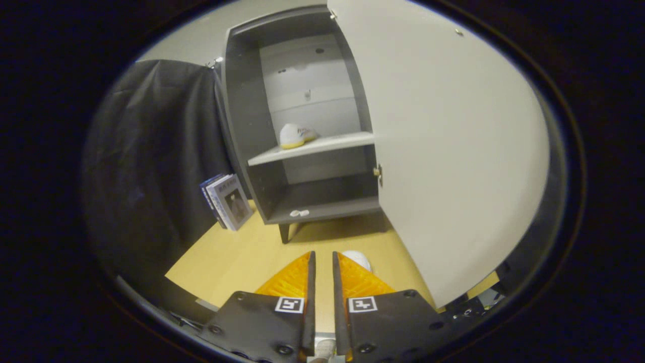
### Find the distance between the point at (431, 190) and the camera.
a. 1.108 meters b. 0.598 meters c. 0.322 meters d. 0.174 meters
d

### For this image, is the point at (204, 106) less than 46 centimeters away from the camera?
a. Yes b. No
b

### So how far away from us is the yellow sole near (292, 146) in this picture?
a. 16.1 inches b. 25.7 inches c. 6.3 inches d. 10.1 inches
a

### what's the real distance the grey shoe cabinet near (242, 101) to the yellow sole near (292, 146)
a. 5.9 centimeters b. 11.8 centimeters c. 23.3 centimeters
c

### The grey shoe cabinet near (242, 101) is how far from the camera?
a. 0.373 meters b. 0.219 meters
a

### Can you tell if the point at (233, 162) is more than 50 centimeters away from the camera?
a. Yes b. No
a

